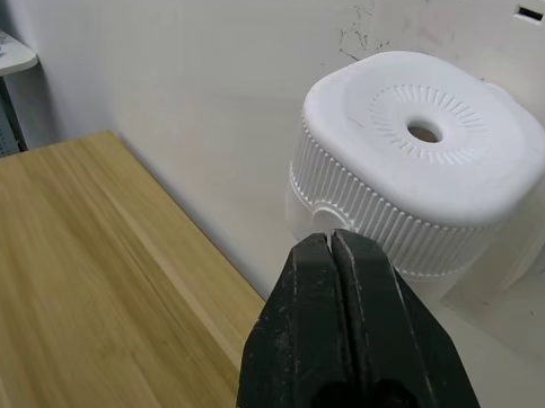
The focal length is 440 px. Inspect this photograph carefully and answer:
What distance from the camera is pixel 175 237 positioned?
45.1 centimetres

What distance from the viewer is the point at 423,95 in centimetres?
11.1

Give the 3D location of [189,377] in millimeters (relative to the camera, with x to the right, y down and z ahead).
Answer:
(-63, 131, 341)

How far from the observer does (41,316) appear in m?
0.378

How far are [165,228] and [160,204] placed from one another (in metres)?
0.040

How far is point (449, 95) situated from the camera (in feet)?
0.366

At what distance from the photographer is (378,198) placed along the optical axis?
0.092 m

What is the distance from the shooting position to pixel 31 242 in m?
0.442

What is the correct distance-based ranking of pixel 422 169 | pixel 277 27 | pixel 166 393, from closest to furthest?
1. pixel 422 169
2. pixel 277 27
3. pixel 166 393

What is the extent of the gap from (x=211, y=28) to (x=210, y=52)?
18 millimetres

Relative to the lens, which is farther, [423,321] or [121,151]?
[121,151]

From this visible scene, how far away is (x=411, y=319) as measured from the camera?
0.066 m

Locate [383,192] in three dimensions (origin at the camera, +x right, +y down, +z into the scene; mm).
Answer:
(23, -2, 91)

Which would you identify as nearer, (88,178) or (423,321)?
(423,321)

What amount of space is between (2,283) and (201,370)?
201 millimetres

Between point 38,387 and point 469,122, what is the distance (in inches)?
13.72

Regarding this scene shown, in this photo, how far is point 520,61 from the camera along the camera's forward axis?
11.6cm

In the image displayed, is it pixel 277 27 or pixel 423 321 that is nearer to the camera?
pixel 423 321

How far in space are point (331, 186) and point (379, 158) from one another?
0.013 meters

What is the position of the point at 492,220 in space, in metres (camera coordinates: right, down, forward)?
(0.045, 0.003, 0.089)

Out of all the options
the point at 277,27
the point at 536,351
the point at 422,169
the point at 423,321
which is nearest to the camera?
the point at 423,321

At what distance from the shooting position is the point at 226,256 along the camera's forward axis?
456mm

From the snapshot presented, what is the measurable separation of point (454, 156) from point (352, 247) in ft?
0.124
